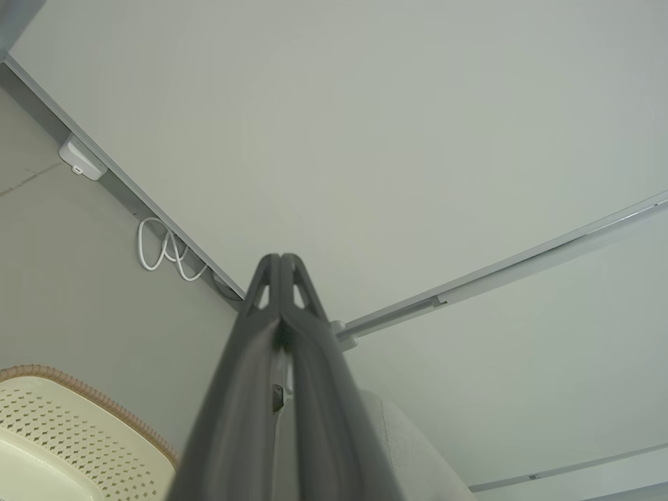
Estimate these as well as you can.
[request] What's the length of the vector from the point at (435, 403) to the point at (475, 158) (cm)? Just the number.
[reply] 86.1
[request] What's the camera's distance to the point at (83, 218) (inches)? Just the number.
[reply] 24.3
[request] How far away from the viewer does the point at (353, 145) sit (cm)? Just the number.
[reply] 66.7
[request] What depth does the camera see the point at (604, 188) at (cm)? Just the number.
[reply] 75.0
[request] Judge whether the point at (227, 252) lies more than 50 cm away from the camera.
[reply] Yes
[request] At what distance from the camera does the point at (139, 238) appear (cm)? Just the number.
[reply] 73.0
